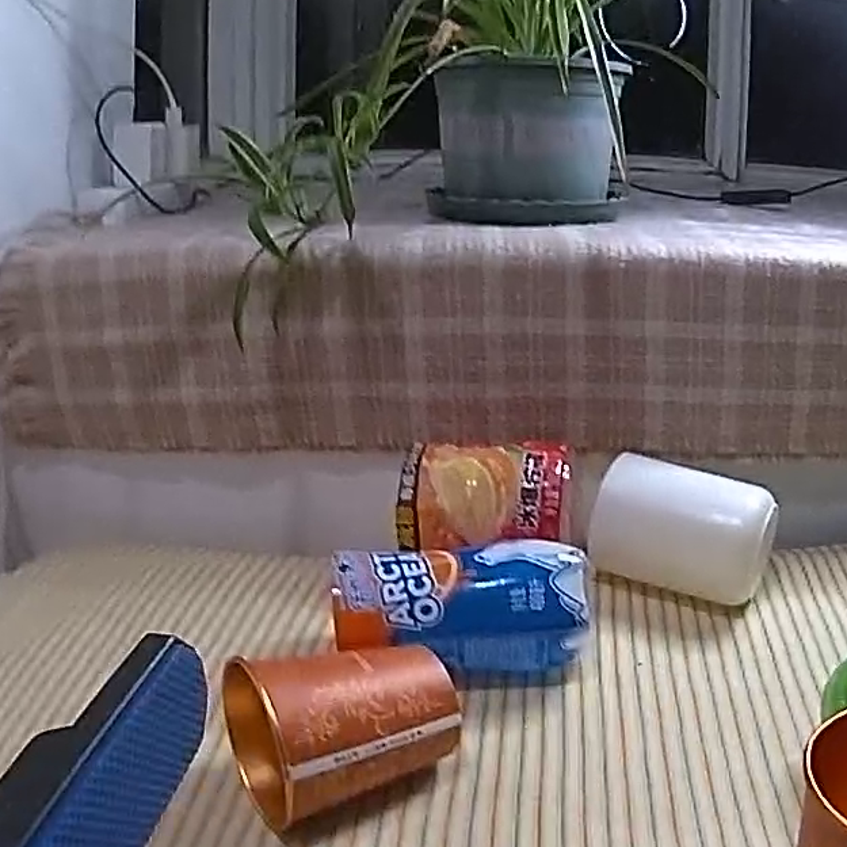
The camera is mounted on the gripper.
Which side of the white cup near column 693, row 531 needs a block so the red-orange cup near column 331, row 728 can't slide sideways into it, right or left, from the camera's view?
left
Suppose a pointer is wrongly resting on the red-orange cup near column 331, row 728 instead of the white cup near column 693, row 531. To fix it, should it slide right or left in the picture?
right
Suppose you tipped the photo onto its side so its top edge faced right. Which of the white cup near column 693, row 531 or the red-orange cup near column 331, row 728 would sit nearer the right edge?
the white cup
